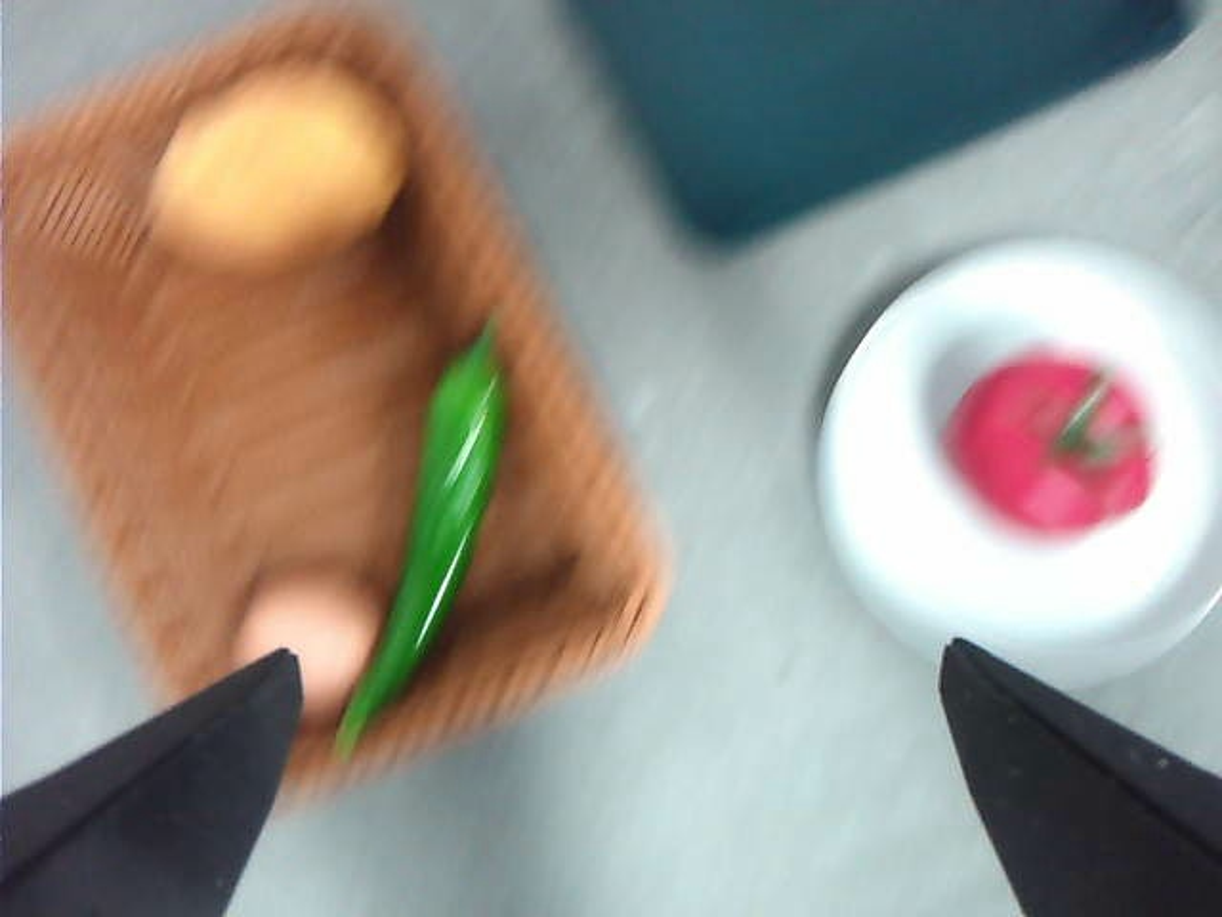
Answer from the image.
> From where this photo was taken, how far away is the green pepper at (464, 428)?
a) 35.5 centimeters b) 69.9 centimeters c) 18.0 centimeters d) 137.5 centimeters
a
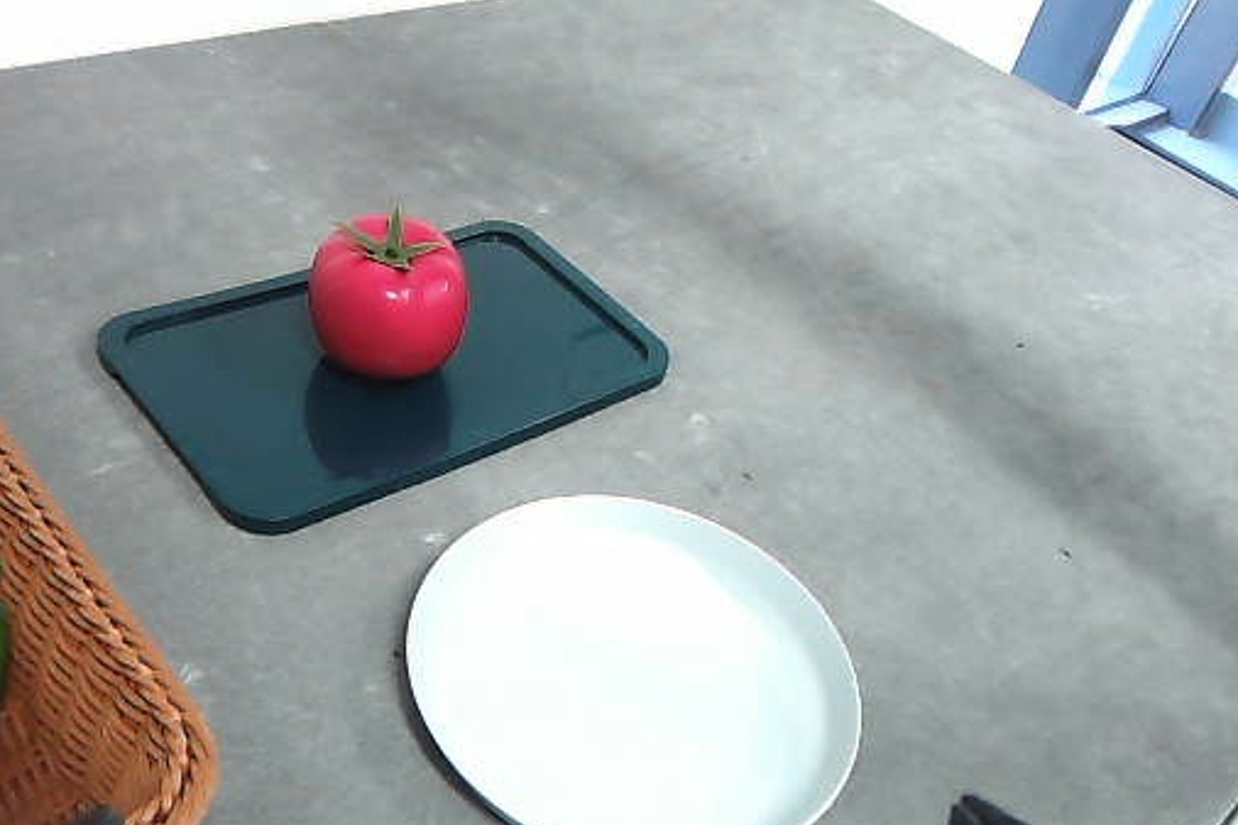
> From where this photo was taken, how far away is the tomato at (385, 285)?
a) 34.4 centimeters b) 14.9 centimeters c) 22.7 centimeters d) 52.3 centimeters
d
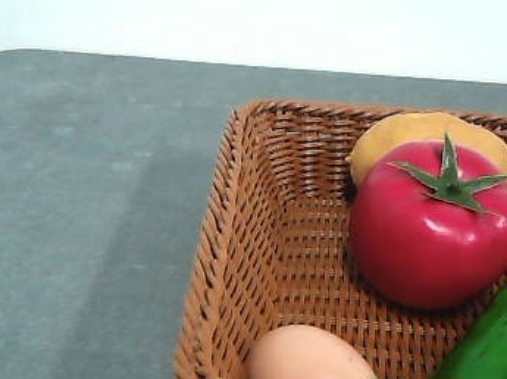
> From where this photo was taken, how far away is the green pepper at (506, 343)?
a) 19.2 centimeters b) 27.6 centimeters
b
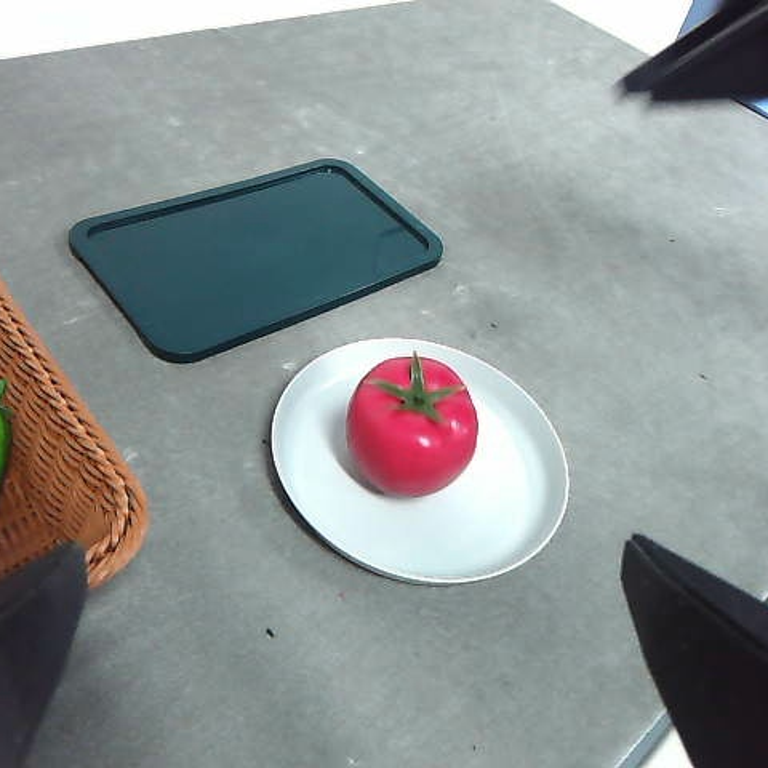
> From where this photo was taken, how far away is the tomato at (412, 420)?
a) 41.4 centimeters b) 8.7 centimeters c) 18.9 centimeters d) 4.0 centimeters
a
